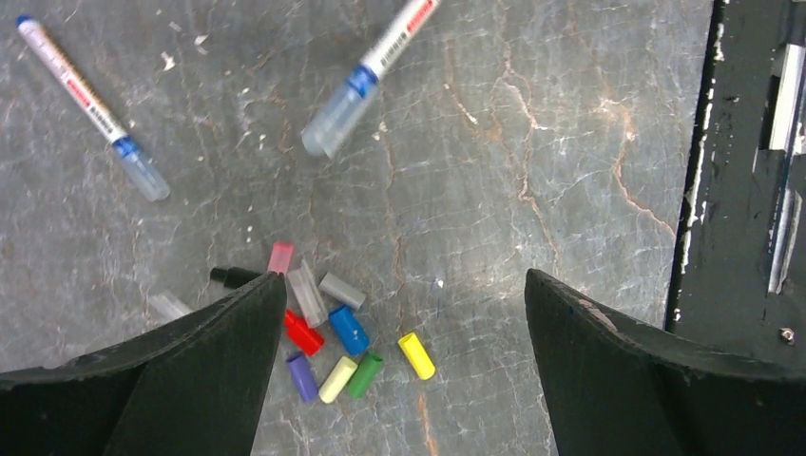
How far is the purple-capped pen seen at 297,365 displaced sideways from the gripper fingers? 72 mm left.
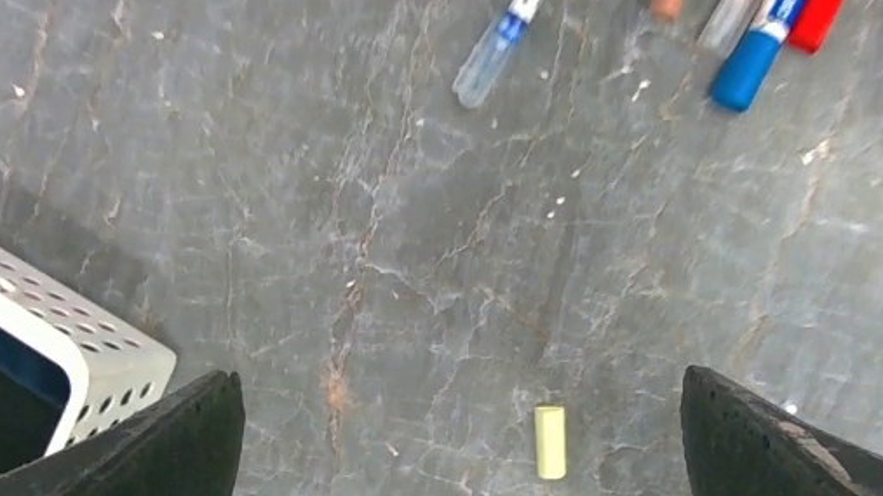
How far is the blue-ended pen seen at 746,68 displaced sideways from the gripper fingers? 116 mm right.
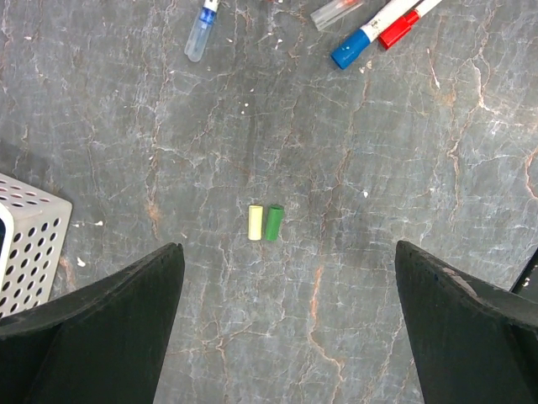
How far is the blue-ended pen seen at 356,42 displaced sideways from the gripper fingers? 55 mm right.
